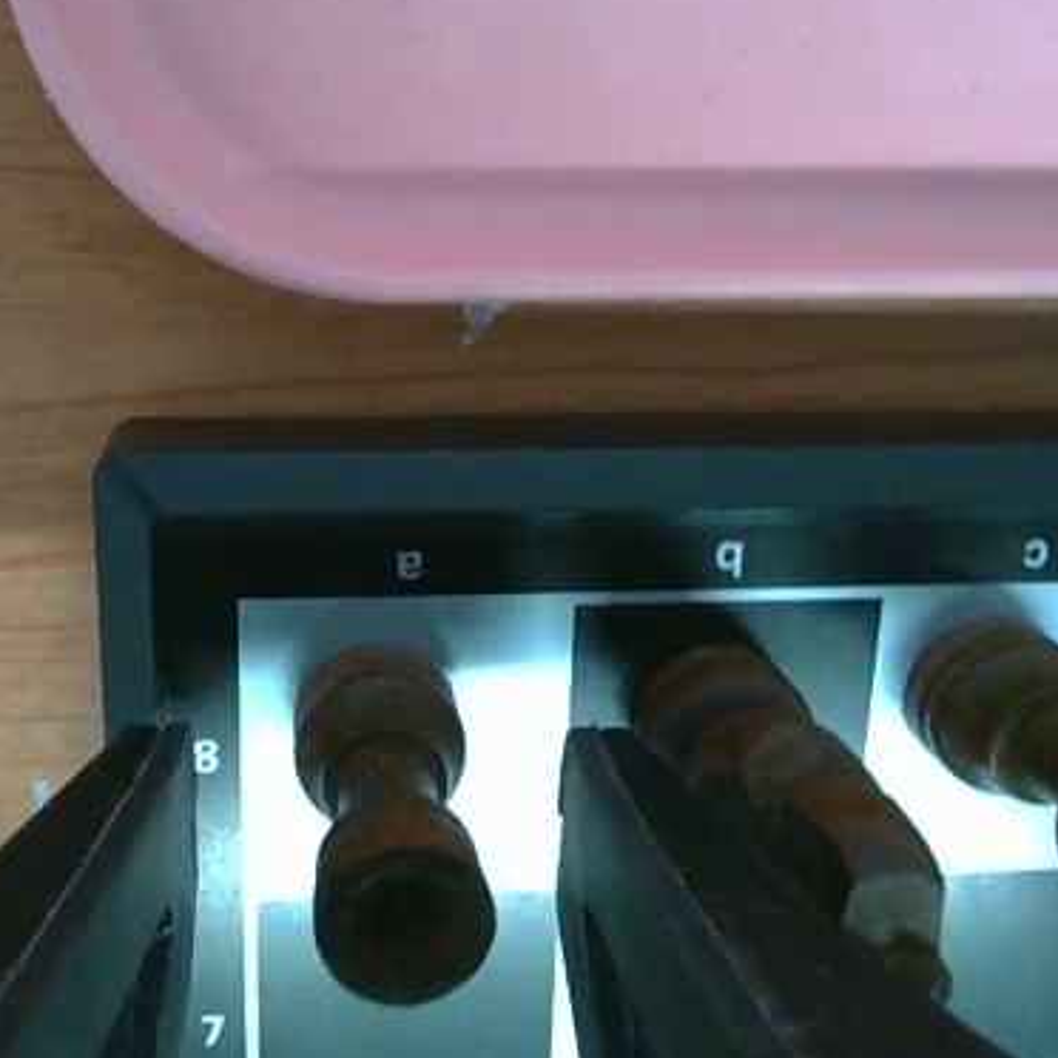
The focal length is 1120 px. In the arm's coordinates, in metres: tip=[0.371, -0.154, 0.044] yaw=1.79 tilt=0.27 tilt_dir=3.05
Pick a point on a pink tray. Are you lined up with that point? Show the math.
Pink tray: at (425, 4)
Going straight down, the gripper lands at: (381, 796)
Gap right in the image ≈ 0.006 m
Gap up in the image ≈ 0.069 m
Image right, in the arm's axes = (cos(yaw), sin(yaw)) = (cos(1.79), sin(1.79)) = (-0.217, 0.976)
Image up, in the arm's axes = (-sin(yaw), cos(yaw)) = (-0.976, -0.217)
Move = gap right × image right + gap up × image up = 0.006 × (-0.217, 0.976) + 0.069 × (-0.976, -0.217) = (-0.069, -0.009) m
New position = tip + move = (0.371, -0.154) + (-0.069, -0.009) = (0.302, -0.163) m
Distance to move = √((-0.069)² + (-0.009)²) = 0.070 m
Lined up (within 0.02 m)? 0.070 ≥ 0.02, so no
